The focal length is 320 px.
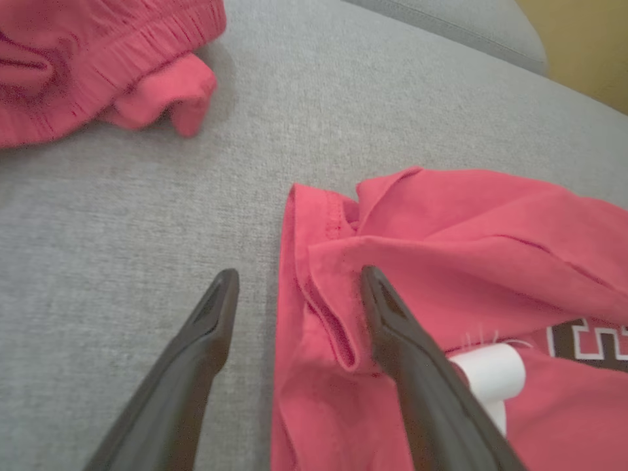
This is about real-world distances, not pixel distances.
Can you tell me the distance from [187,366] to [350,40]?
0.253 meters

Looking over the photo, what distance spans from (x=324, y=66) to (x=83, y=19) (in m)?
0.141

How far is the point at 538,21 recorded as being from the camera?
0.660 meters

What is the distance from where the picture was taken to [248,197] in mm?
137

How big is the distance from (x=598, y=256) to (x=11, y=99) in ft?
0.790

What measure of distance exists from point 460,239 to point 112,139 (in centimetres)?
14.3

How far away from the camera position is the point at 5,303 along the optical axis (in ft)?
0.300

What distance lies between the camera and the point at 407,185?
5.11 inches

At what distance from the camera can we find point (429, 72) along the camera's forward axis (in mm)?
252

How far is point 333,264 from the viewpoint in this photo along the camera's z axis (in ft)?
0.330

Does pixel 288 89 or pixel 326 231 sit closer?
pixel 326 231

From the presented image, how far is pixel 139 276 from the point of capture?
0.354 feet

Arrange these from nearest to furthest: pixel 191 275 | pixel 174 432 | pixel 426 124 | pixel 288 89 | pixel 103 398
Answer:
pixel 174 432, pixel 103 398, pixel 191 275, pixel 288 89, pixel 426 124

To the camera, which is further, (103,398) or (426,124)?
(426,124)

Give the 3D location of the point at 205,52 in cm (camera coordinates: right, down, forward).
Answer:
(-6.1, -10.3, 17.9)

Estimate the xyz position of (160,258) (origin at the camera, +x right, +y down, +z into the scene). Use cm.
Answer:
(-5.6, 0.8, 11.3)

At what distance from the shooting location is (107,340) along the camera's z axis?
0.315 feet
